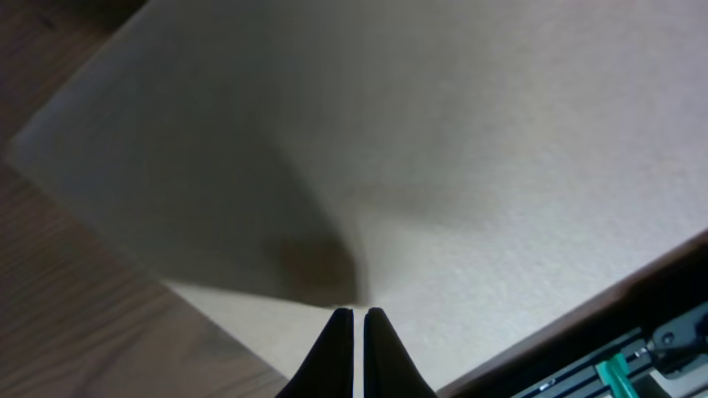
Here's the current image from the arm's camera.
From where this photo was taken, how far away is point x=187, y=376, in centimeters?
It's roughly 24.0 centimeters from the lens.

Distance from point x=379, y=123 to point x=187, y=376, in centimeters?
I get 24.2 centimeters.

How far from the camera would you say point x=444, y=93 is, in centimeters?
Point x=444, y=93 sits about 8.0 centimeters away.

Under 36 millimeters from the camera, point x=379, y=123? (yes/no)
no

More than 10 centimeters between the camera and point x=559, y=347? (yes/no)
yes

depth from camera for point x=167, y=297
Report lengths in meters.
0.214 meters or so.

